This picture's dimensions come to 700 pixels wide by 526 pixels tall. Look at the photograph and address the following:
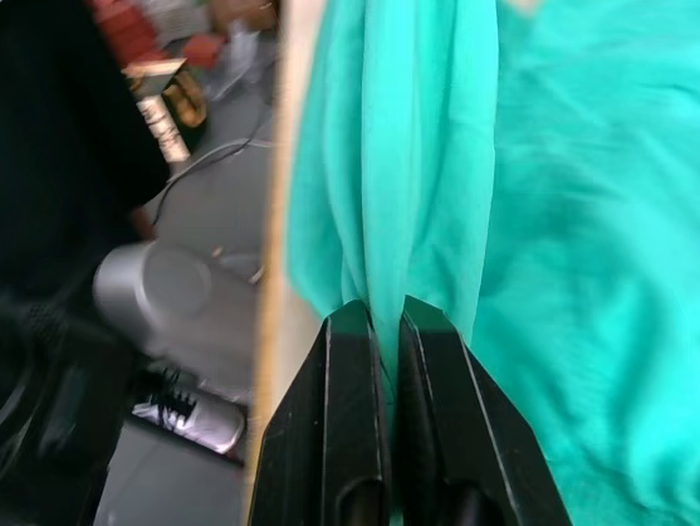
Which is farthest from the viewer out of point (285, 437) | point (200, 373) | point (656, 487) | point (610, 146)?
point (200, 373)

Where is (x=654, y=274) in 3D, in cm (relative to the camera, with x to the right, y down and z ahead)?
(7.8, 0.3, 12.4)

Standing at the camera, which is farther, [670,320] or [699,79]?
[699,79]

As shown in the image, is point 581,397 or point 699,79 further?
point 699,79

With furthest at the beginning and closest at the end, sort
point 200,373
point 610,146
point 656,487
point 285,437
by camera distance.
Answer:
point 200,373
point 610,146
point 656,487
point 285,437

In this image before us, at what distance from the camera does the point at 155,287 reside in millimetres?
380

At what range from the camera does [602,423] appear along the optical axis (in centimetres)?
10.6

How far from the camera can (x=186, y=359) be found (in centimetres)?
41.1

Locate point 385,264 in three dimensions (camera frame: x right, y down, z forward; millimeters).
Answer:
(6, 0, 87)

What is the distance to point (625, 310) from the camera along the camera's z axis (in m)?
0.120

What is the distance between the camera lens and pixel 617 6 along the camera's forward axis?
0.209 metres

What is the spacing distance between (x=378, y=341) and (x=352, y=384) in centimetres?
1.4

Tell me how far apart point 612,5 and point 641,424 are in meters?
0.189

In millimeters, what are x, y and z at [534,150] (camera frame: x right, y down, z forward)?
(63, -38, 165)

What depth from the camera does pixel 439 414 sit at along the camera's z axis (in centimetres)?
6.5

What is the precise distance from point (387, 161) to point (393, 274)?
2.6 cm

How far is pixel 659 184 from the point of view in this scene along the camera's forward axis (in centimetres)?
15.0

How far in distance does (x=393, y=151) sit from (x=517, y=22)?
150 millimetres

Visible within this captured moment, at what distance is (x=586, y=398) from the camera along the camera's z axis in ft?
0.359

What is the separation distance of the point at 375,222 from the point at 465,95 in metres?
0.056

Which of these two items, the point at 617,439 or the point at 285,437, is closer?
the point at 285,437

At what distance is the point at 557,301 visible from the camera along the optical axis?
125 millimetres
